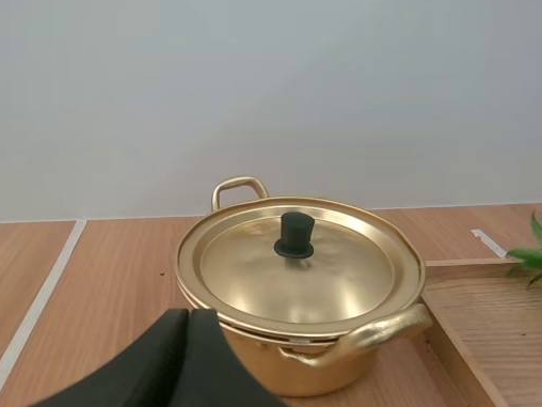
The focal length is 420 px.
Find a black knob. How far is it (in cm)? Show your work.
Position in the image: (293, 245)
Opposite edges: (293, 258), (295, 212)
Apparent size = √((295 - 293)² + (258 - 212)²) = 46 px
True size ≈ 3.1 cm
Depth = focal length · true size / apparent size = 420 · 3.1 / 46 = 28.3 cm
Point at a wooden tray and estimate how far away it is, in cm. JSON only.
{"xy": [499, 333], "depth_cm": 30.8}
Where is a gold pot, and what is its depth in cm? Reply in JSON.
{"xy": [312, 282], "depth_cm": 26.0}
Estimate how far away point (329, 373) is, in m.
0.251
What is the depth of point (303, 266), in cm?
27.3
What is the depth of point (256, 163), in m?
0.471
